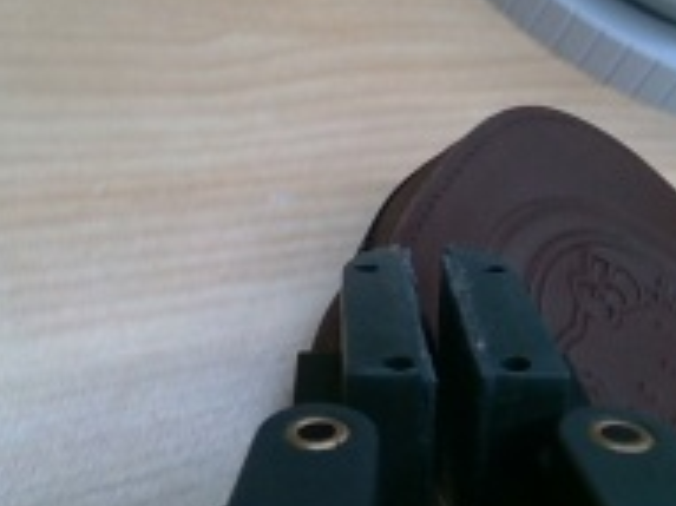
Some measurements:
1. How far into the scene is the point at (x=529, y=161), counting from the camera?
Roughly 17 centimeters
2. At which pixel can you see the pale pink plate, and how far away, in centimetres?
I don't see the pale pink plate anywhere in the frame.
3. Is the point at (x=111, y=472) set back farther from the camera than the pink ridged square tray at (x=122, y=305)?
The camera can't see the pink ridged square tray from here.
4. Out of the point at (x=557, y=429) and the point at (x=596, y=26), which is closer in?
The point at (x=557, y=429)
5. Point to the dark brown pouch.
(x=642, y=313)
